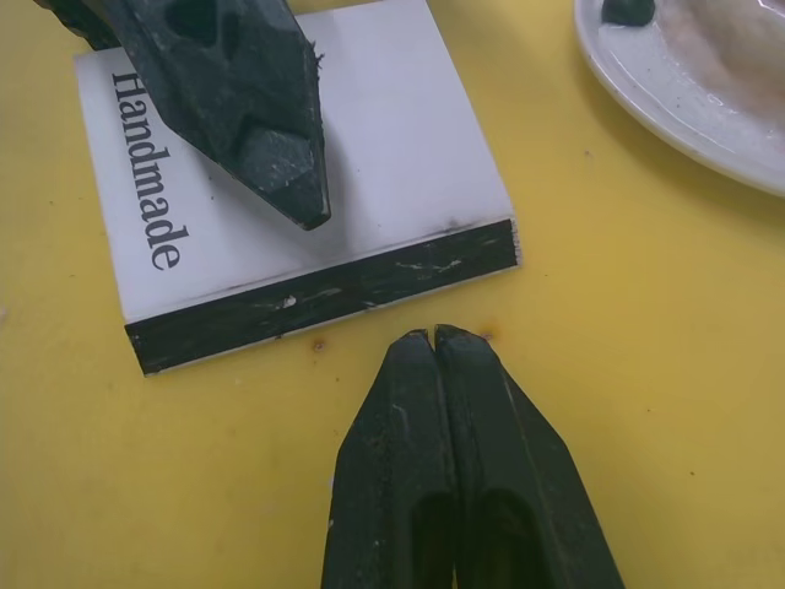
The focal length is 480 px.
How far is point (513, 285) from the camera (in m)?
0.111
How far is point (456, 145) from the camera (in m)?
0.120
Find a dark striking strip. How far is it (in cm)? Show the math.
Pixel: (268, 312)
Endpoints: (136, 350), (514, 240)
Apparent size = sqrt((514 - 136)^2 + (350 - 240)^2) = 394 px
Physical size ≈ 8.5 cm
Depth = focal length * physical size / apparent size = 480 * 8.5 / 394 = 10.4 cm
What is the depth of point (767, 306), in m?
0.113
